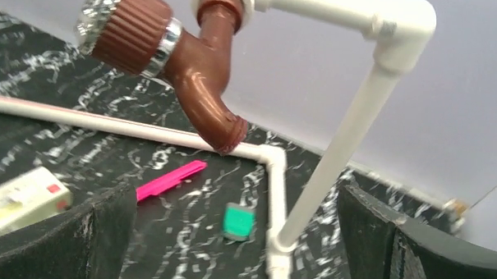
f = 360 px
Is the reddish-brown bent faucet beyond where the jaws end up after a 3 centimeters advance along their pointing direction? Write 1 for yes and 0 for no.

1

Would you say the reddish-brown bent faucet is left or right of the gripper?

left

